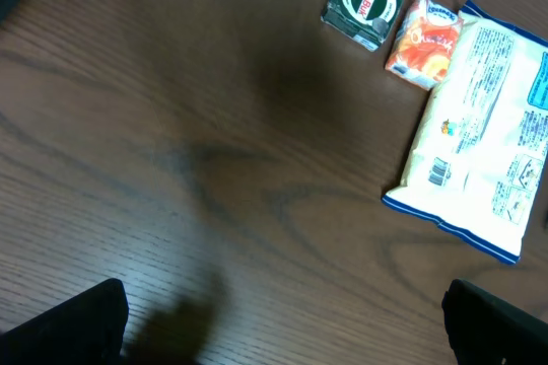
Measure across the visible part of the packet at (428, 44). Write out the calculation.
Actual span ≈ 5.4 cm
Opposite edges: (399, 31), (451, 55)
Apparent span = √((451 − 399)² + (55 − 31)²) = 57 px
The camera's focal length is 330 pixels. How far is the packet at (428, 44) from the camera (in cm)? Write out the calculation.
Distance = focal length × actual span ÷ apparent span = 330 × 5.4 ÷ 57 = 31.3 cm
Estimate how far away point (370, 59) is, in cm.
32.0
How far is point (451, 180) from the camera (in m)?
0.294
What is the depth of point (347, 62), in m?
0.314
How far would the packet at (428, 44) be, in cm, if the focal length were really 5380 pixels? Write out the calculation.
Distance = focal length × actual span ÷ apparent span = 5380 × 5.4 ÷ 57 = 509.7 cm
